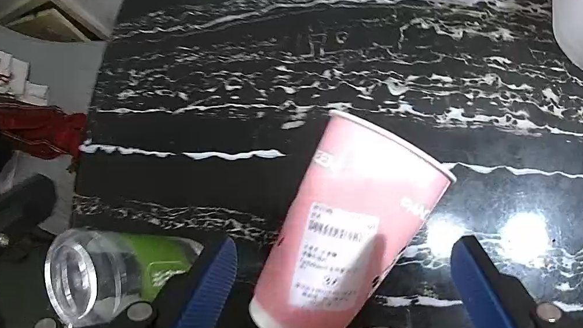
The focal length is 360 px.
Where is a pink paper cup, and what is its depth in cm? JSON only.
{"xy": [369, 190], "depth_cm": 18.1}
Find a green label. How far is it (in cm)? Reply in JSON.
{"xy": [163, 255], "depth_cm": 20.1}
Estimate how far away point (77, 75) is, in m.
0.69
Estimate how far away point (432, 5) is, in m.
0.29
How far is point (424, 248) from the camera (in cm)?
24.1
